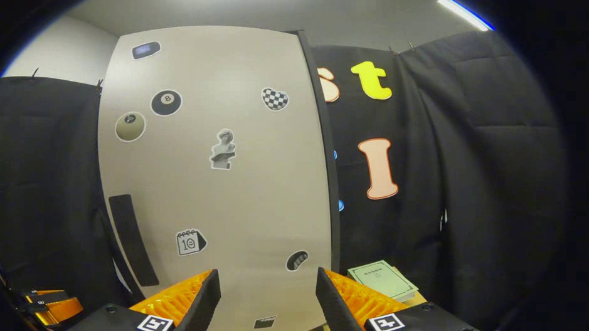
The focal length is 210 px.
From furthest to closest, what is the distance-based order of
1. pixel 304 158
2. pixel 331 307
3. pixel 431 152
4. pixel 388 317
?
pixel 431 152
pixel 304 158
pixel 331 307
pixel 388 317

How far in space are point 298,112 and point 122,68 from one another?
11.55 inches

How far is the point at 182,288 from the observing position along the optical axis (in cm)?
8.9

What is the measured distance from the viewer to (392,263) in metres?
0.834

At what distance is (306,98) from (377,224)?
76.9 cm

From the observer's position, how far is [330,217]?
1.145ft

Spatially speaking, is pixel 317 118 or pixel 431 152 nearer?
pixel 317 118

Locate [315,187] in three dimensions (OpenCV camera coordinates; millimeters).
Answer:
(37, 41, 336)

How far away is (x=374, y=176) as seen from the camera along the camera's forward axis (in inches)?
34.43

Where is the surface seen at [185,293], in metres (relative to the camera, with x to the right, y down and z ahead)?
(-0.064, 0.087, 0.084)

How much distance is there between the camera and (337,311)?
0.277 feet

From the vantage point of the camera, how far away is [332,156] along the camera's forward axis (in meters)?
0.346

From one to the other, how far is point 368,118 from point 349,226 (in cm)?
58.2

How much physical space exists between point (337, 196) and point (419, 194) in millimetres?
724

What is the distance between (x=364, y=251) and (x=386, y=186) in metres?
0.361

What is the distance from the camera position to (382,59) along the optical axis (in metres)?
0.982

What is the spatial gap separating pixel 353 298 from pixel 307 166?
253mm

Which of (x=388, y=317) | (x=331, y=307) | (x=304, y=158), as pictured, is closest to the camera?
(x=388, y=317)

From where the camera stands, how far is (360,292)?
0.096 m

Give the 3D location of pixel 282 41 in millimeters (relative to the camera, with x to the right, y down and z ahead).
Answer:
(-12, -283, 326)

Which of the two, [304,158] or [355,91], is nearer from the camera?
[304,158]

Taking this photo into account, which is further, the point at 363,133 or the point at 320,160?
the point at 363,133

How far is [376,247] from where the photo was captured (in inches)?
32.96
